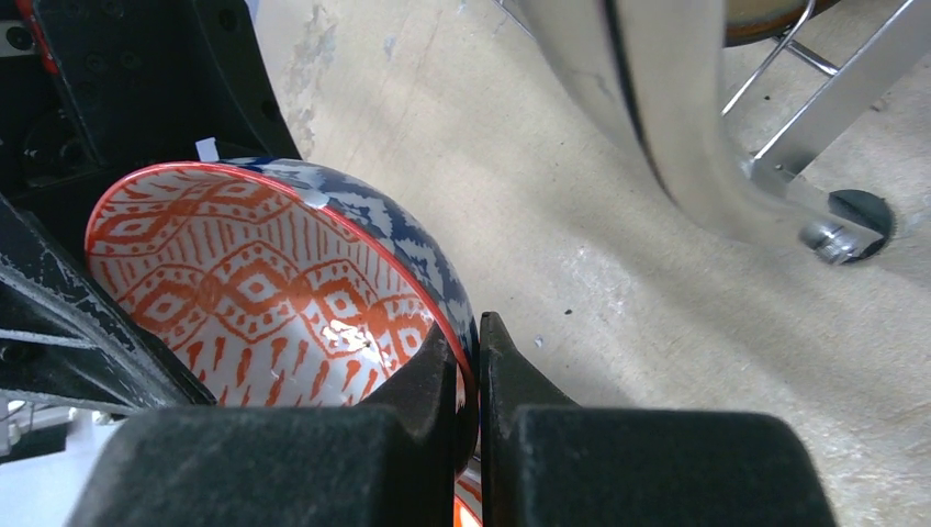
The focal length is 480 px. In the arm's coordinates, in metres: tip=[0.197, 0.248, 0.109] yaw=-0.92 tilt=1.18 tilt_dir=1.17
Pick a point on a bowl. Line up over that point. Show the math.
Bowl: at (260, 258)
Where the gripper would land: (638, 310)
Error right in the picture ≈ -0.050 m
Error up in the picture ≈ 0.020 m
Picture right, in the arm's axes = (cos(yaw), sin(yaw)) = (cos(-0.92), sin(-0.92)) = (0.606, -0.796)
Picture up, in the arm's axes = (-sin(yaw), cos(yaw)) = (0.796, 0.606)
Move = error right × picture right + error up × picture up = -0.050 × (0.606, -0.796) + 0.020 × (0.796, 0.606) = (-0.014, 0.052) m
Goal = tip + move = (0.197, 0.248) + (-0.014, 0.052) = (0.183, 0.300) m
Distance to move = √((-0.014)² + 0.052²) = 0.054 m
Lined up already (within 0.02 m)? 0.054 ≥ 0.02, so no
